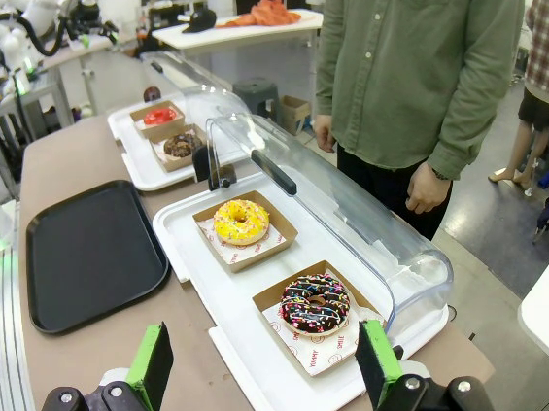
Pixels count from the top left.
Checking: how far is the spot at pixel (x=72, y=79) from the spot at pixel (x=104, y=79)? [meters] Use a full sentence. The spot at pixel (x=72, y=79) and the spot at pixel (x=104, y=79) sit about 0.29 meters from each other.
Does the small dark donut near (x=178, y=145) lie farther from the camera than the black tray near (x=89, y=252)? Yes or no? yes
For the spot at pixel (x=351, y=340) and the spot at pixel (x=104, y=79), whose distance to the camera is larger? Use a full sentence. Out of the spot at pixel (x=351, y=340) and the spot at pixel (x=104, y=79), the one further from the camera is the spot at pixel (x=104, y=79).
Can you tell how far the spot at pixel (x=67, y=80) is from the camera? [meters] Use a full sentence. Along the camera's viewing axis, the spot at pixel (x=67, y=80) is 2.52 meters out.
